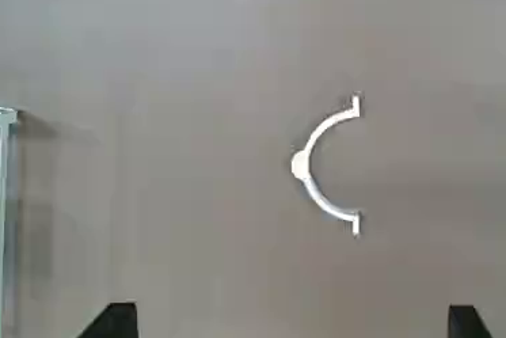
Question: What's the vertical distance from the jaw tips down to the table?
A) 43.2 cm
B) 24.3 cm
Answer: A

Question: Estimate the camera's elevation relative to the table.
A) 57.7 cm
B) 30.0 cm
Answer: A

